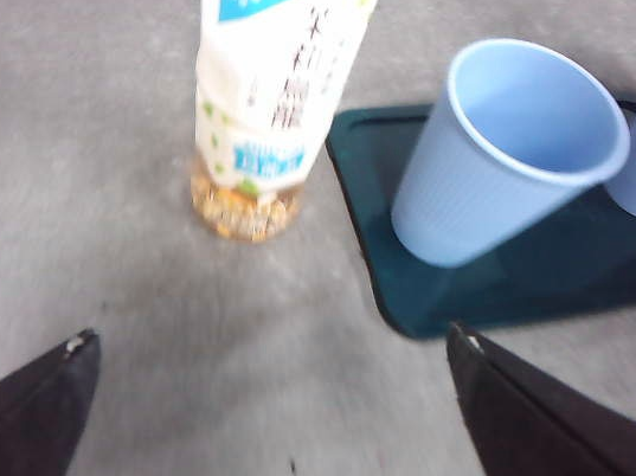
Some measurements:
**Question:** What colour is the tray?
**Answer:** Dark teal

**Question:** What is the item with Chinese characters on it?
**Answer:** A bottle with a printed label

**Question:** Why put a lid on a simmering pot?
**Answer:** A lid keeps heat and steam in, so the food cooks with less energy.

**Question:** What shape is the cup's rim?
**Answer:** The cup's rim is round.

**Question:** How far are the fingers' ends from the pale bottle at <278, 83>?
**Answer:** 0.114 m

